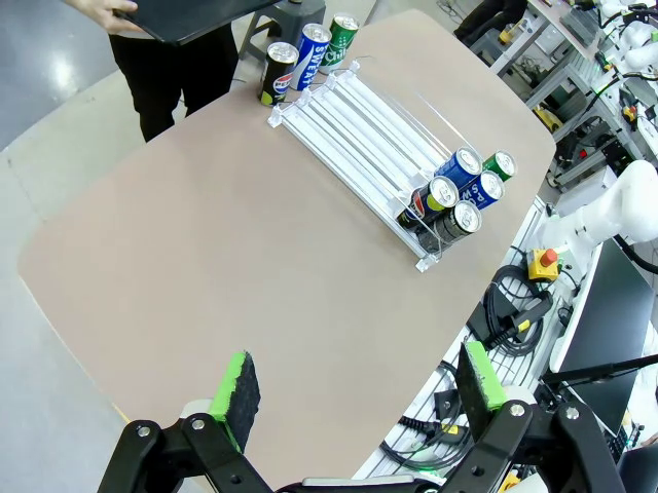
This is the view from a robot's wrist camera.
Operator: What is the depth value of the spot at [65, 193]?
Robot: 1.27 m
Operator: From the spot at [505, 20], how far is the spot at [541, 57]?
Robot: 1.24 m
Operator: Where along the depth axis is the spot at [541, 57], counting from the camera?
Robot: 2.92 m
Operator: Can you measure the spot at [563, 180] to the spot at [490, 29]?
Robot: 1.15 m
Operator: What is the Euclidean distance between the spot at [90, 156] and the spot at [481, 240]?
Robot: 1.54 m
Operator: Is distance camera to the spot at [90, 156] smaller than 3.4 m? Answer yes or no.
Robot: yes
